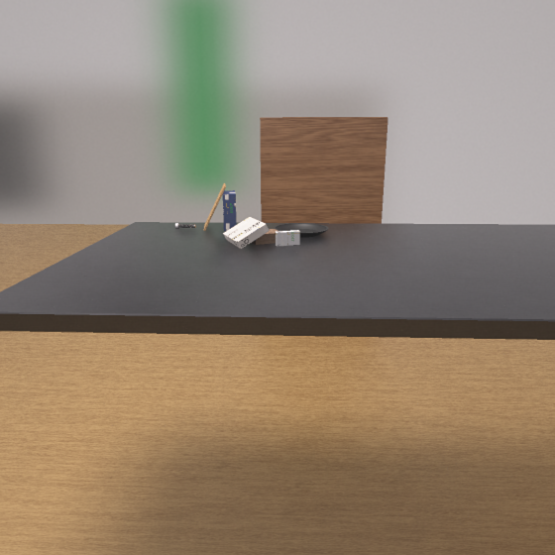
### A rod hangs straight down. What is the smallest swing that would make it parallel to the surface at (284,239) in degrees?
0 degrees

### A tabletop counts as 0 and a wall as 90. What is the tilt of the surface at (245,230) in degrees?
27 degrees

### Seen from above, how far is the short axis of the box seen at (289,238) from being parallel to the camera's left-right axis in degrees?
72 degrees

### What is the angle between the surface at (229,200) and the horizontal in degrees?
90 degrees

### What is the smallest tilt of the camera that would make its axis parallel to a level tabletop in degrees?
17 degrees

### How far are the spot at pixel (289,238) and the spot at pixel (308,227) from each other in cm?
19.5 cm

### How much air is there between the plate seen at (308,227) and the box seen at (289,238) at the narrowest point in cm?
4.9 cm

